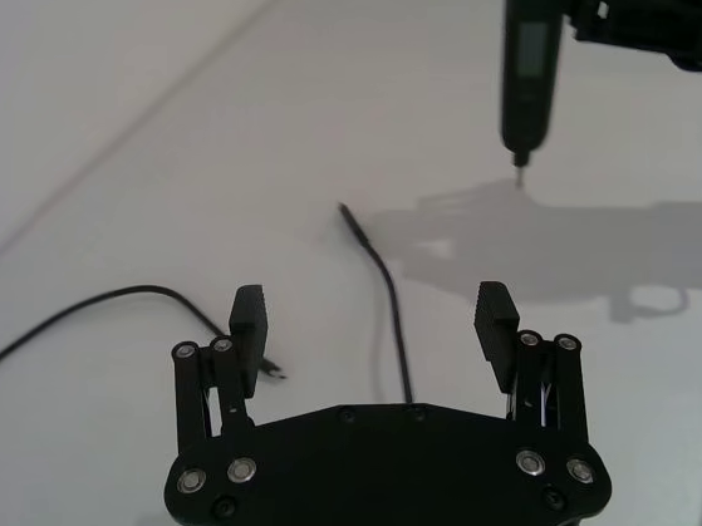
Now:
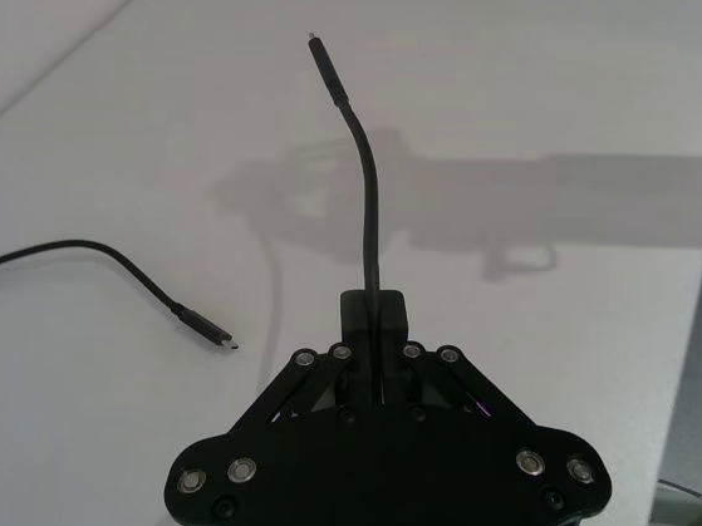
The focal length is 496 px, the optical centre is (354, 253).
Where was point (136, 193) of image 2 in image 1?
[197, 244]
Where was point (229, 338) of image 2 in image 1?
[277, 369]
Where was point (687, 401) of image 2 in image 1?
out of view
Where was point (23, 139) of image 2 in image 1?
[103, 202]
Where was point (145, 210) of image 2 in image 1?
[205, 257]
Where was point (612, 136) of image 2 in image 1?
[642, 171]
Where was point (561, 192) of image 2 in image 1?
[593, 227]
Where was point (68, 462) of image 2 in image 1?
[136, 481]
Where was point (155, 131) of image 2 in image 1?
[213, 189]
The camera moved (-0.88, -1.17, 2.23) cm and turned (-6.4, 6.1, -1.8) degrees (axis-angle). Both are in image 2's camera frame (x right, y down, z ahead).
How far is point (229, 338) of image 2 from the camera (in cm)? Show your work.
Same point in image 1: (277, 369)
Lens distortion: small
With the camera's turn undone = (277, 369) rotated by (6.4, -6.1, 1.8) degrees = (221, 310)
Shift in y = 310 - 338 = -28 px
Pixels from centre = 310 - 253 = 57 px
Depth = (focal length * move down - pixels from centre * move ahead) / shift = (496 * (-1.17) - 57 * 2.23) / (-28) = (-580.32 - 127.11) / (-28) = -707.43 / (-28) = 25.3 cm
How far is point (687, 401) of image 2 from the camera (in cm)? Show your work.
Same point in image 1: out of view, so can't triangulate
Estimated depth: about 101.6 cm
